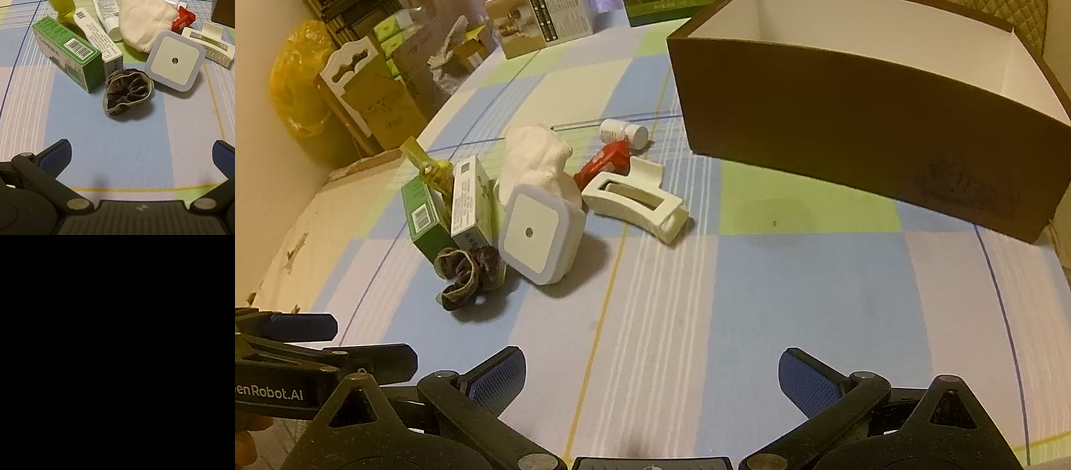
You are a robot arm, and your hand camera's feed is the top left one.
(1) what depth is the white carton located at (98, 35) at
Roughly is fine.
Solution: 0.29 m
(2) Test: the dark scrunchie located at (126, 90) width greater than 0.1 m? Write 1 for yes and 0 for no.
Solution: 0
(3) What's the range from the camera to the white cloth located at (145, 20)? Roughly is fine.
Solution: 0.29 m
(4) Which of the two, the white tube located at (107, 13) or the square white night light located at (174, 59), is further from the camera?
Solution: the white tube
